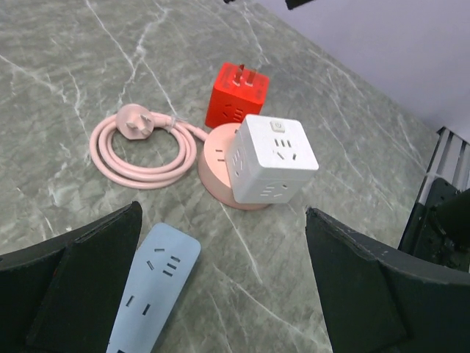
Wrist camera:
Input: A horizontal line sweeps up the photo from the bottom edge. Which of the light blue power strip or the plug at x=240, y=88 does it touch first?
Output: the light blue power strip
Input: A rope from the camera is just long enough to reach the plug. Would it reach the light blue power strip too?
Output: yes
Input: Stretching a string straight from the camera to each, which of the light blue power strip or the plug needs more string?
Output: the plug
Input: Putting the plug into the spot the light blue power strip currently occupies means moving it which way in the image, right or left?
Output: left
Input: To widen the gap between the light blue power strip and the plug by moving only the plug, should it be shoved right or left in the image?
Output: right
